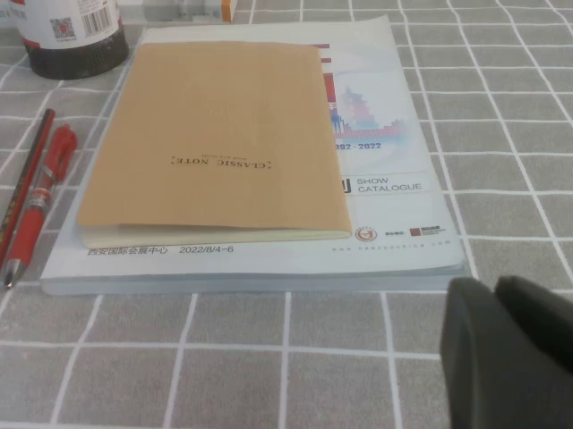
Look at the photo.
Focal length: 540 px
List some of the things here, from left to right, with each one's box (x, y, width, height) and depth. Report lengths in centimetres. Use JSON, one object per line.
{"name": "red pen", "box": [4, 124, 73, 165], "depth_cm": 35.9}
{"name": "white catalogue book", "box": [41, 17, 425, 278], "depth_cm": 28.3}
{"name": "brown notebook", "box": [78, 42, 272, 206], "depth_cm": 32.6}

